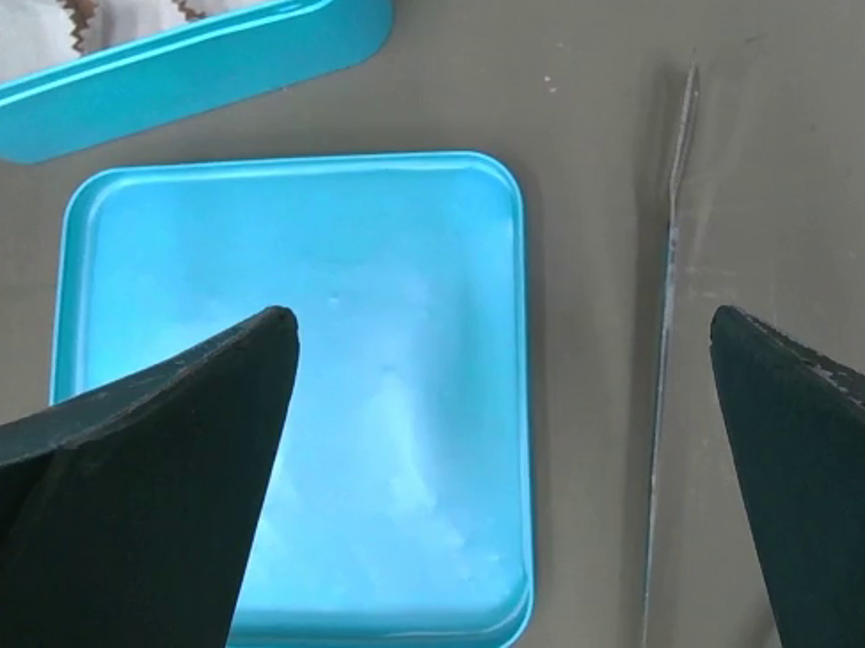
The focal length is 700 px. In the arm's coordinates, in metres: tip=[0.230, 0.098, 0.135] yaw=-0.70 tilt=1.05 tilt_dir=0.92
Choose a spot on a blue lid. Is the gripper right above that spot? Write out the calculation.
Blue lid: pixel (396, 531)
Going straight down, the gripper lands at: (537, 334)
Error right in the image ≈ -0.054 m
Error up in the image ≈ -0.074 m
Image right, in the arm's axes = (cos(yaw), sin(yaw)) = (cos(-0.70), sin(-0.70)) = (0.765, -0.644)
Image up, in the arm's axes = (-sin(yaw), cos(yaw)) = (0.644, 0.765)
Move = error right × image right + error up × image up = -0.054 × (0.765, -0.644) + (-0.074) × (0.644, 0.765) = (-0.089, -0.022) m
New position = tip + move = (0.230, 0.098) + (-0.089, -0.022) = (0.141, 0.076) m
Distance to move = √((-0.089)² + (-0.022)²) = 0.092 m
Lined up (within 0.02 m)? 0.092 ≥ 0.02, so no
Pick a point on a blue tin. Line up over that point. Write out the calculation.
Blue tin: pixel (116, 93)
Going straight down, the gripper lands at: (537, 334)
Error right in the image ≈ -0.154 m
Error up in the image ≈ 0.088 m
Image right, in the arm's axes = (cos(yaw), sin(yaw)) = (cos(-0.70), sin(-0.70)) = (0.765, -0.644)
Image up, in the arm's axes = (-sin(yaw), cos(yaw)) = (0.644, 0.765)
Move = error right × image right + error up × image up = -0.154 × (0.765, -0.644) + 0.088 × (0.644, 0.765) = (-0.061, 0.166) m
New position = tip + move = (0.230, 0.098) + (-0.061, 0.166) = (0.169, 0.264) m
Distance to move = √((-0.061)² + 0.166²) = 0.177 m
Lined up to begin with (within 0.02 m)? 0.177 ≥ 0.02, so no
